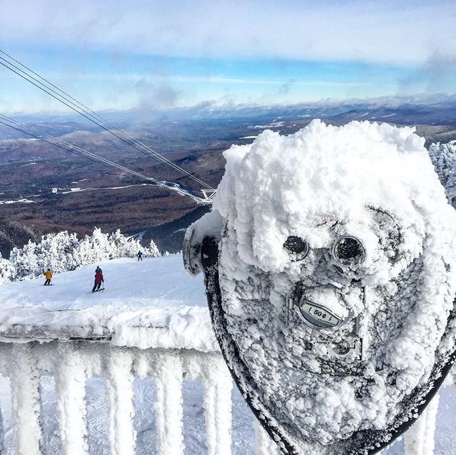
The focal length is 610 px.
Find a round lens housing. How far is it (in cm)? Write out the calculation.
Pixel: (348, 251)
Endpoints: (334, 243), (364, 258)
Size in pixels = √((364 - 334)² + (258 - 243)²) = 34 px
Real size ≈ 4.5 cm
Distance = focal length · real size / size in pixels = 610 · 4.5 / 34 = 80.7 cm
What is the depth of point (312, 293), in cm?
84.1
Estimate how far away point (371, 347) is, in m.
0.866
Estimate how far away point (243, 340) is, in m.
0.907
